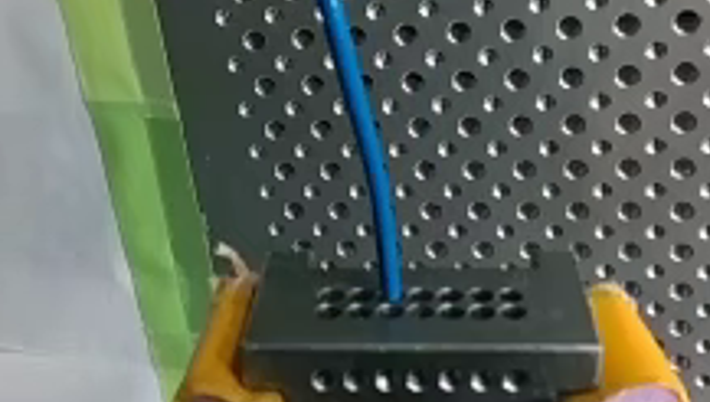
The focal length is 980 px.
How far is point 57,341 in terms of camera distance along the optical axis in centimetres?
51.8

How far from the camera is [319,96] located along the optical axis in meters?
0.389

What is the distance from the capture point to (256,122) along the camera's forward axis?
0.403 m

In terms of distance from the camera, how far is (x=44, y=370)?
534mm

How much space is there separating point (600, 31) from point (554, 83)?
0.027m

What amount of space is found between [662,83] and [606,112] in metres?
0.023

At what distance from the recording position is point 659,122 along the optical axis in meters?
0.361

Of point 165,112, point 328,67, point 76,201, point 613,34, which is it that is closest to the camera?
point 613,34

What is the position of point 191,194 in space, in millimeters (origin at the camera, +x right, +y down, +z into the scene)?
(-71, -3, 433)

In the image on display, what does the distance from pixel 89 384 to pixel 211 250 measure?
0.132m

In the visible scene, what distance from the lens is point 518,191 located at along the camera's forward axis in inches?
15.48

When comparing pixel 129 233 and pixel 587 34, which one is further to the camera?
pixel 129 233

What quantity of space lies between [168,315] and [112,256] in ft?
0.128

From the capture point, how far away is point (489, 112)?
37.6cm

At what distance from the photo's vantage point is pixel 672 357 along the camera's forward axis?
16.79 inches

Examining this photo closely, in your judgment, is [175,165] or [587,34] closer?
[587,34]

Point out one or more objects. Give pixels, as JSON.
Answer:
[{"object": "blue cable", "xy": [341, 34]}, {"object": "connector", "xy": [420, 308]}]

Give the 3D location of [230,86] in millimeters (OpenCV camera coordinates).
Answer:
(-50, -46, 396)
